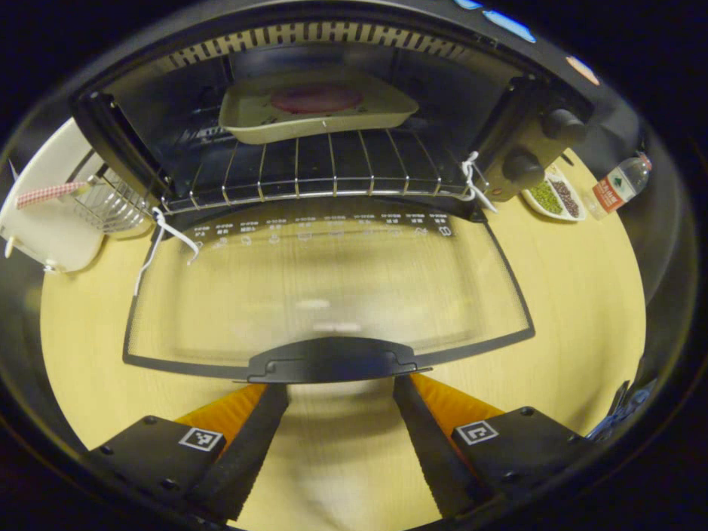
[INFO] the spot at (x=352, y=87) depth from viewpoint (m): 0.186
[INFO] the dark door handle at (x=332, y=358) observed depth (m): 0.115
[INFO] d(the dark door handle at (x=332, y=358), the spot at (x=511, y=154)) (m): 0.209
